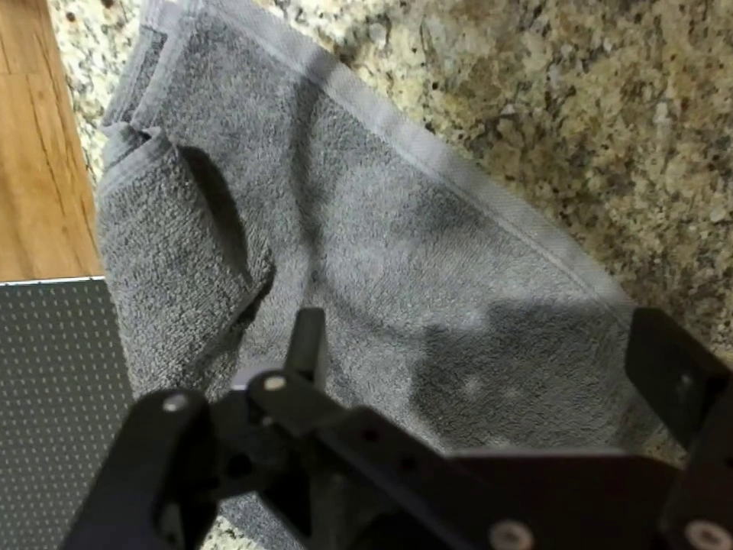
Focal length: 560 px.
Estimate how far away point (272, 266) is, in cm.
34.8
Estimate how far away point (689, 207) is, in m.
0.342
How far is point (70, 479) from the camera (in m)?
1.424
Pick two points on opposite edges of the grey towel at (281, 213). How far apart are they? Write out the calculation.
Physical size ≈ 27.2 cm
Edges: (99, 181), (604, 270)
Apparent size = sqrt((604 - 99)^2 + (270 - 181)^2) = 513 px
